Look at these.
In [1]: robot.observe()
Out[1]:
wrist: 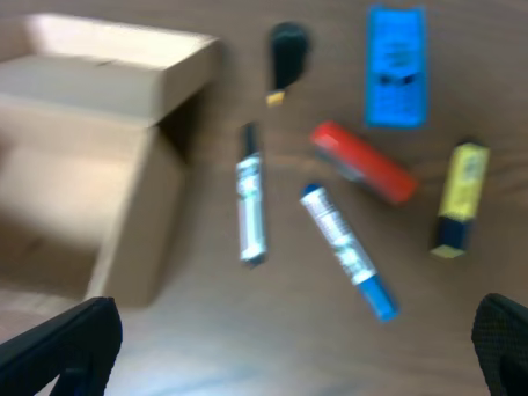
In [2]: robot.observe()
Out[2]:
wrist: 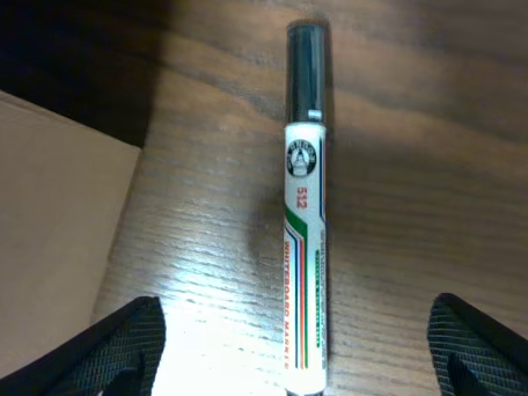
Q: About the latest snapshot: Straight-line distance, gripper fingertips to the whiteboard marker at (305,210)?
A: The whiteboard marker at (305,210) is 4.4 centimeters away.
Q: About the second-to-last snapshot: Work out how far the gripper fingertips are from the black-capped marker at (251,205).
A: About 25.7 centimeters from the black-capped marker at (251,205).
